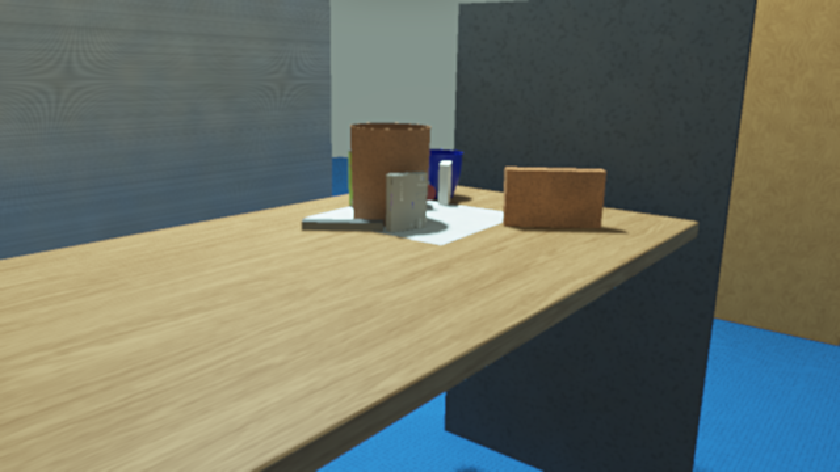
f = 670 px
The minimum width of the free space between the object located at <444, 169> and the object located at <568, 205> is 6 inches.
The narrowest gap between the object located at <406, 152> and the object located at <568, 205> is 5 inches.
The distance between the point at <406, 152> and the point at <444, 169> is 8 inches.
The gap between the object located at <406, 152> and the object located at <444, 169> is 3 inches.
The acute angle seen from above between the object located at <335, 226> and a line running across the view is 0 degrees.
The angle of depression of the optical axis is 14 degrees.
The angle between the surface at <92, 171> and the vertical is 0 degrees.
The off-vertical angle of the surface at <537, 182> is 0 degrees.
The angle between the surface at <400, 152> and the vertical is 2 degrees.
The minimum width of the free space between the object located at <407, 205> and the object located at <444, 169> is 7 inches.
